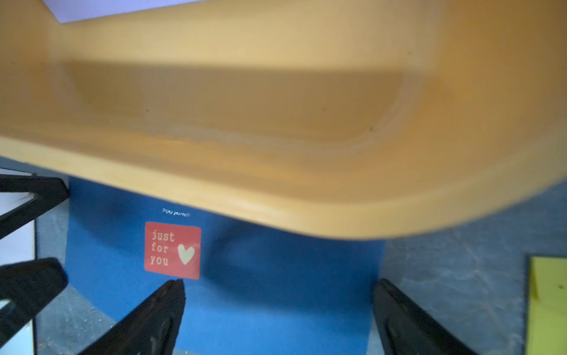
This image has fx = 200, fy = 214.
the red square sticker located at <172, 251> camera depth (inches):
5
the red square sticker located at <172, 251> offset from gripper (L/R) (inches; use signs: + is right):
-3
